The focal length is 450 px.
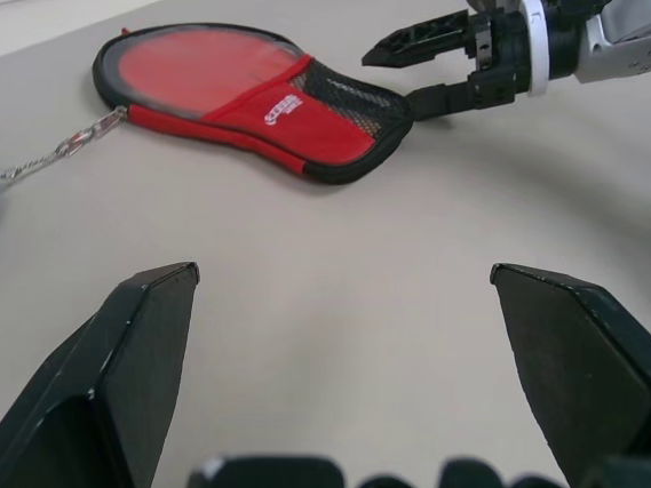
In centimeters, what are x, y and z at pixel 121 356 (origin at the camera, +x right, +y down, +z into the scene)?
(-2.9, 1.6, 6.2)

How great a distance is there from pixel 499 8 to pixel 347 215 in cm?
17.4

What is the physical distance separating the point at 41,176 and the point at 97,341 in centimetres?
26.5

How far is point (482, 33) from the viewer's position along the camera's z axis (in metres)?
0.300

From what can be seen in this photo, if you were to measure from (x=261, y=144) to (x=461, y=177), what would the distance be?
0.143 metres

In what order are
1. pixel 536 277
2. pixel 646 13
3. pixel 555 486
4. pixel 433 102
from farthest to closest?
pixel 433 102 > pixel 646 13 > pixel 536 277 > pixel 555 486

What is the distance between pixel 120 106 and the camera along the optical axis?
1.071 feet

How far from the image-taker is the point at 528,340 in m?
0.091

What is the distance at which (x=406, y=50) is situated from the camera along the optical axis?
0.336 meters

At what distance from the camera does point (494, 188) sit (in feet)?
1.044

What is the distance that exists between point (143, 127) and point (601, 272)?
12.61 inches

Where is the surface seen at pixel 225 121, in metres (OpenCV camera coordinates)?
(-0.071, -0.087, 0.318)

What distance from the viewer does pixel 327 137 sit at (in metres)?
0.313

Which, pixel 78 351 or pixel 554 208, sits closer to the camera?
pixel 78 351

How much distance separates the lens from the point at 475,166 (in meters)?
0.334

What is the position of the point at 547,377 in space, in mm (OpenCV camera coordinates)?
(41, 25, 84)

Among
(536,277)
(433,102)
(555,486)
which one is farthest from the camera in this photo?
(433,102)

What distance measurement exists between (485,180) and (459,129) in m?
0.063

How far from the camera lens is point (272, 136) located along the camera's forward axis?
309mm

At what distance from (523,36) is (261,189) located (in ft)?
0.643

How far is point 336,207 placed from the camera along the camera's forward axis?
288 millimetres

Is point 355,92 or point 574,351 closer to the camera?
point 574,351

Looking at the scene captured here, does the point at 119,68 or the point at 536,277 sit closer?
the point at 536,277
